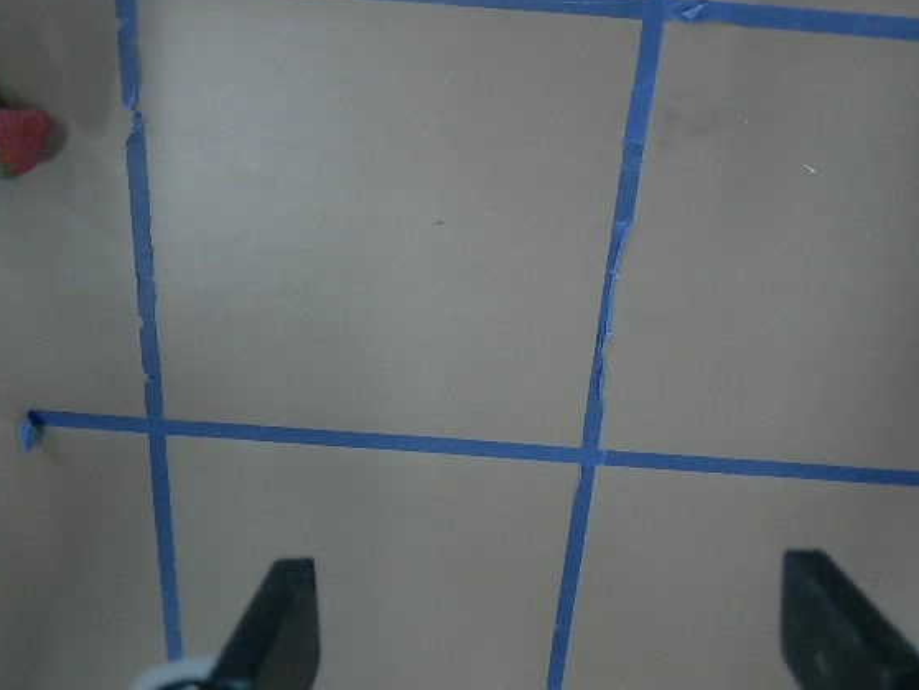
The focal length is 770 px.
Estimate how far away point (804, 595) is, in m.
0.136
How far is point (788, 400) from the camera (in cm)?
42.0
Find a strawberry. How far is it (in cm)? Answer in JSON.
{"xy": [17, 130], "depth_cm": 35.3}
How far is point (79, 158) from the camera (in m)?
0.378
